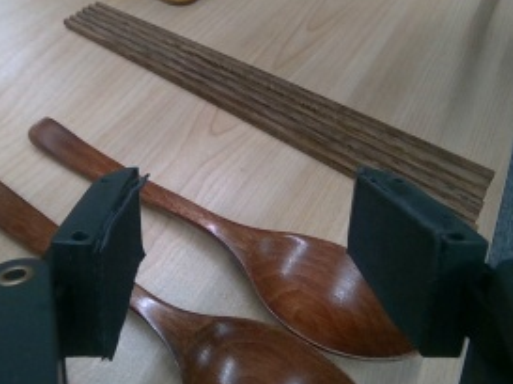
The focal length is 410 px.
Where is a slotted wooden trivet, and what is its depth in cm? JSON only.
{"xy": [348, 140], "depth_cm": 20.4}
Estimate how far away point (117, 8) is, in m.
0.27
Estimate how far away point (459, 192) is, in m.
0.19
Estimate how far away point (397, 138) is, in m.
0.21
